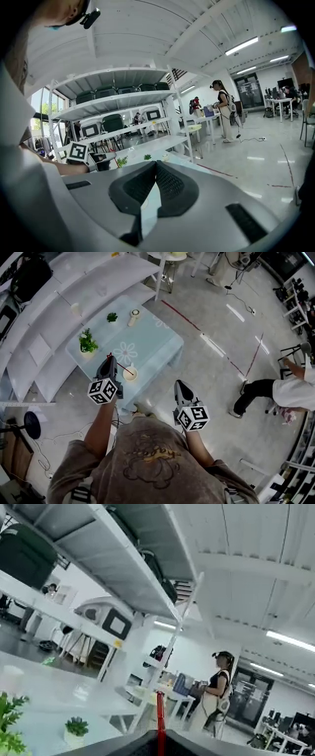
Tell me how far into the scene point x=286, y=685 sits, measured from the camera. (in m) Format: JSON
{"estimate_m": 4.44}
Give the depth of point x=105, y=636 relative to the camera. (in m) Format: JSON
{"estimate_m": 0.71}
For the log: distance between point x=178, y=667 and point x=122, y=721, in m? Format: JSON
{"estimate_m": 3.91}
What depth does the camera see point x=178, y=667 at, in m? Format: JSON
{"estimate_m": 4.94}
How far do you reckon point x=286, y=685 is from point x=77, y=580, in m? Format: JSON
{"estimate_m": 8.27}
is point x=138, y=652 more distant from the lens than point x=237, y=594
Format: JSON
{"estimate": false}
